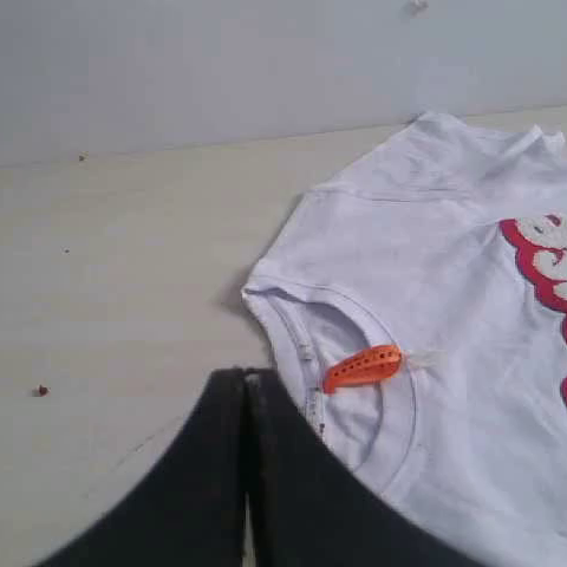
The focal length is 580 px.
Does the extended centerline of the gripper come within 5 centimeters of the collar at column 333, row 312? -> No.
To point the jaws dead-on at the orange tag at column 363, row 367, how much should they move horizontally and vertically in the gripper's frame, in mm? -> right 73; down 111
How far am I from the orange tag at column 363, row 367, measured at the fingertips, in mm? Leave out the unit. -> 239
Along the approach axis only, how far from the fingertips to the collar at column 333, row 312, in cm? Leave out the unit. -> 26.7
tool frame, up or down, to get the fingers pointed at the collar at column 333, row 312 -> down
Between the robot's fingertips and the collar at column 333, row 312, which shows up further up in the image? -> The collar at column 333, row 312.
